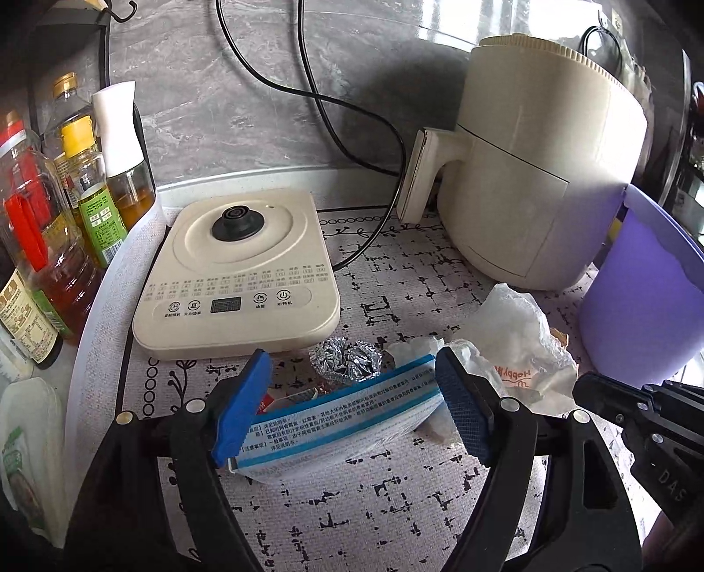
Say the depth of the spot at (416, 63). No need to be exact. Say it as you would aloud.
Twenty-six centimetres

Camera distance of the spot at (274, 233)? No need to be exact. Say it as you would aloud.
Twenty-five centimetres

Which of these is closer to the viewer: the spot at (214, 146) or the spot at (511, 347)?
The spot at (511, 347)

How far into the scene is the spot at (464, 225), counting from the camera? No need to be exact. Say it as you would aloud.
Twenty-seven centimetres

What's the depth to the spot at (269, 119)? No need to be exact. Say it as you would aloud.
Twenty-seven centimetres

Under 12 centimetres from the camera, the spot at (373, 263)?
No

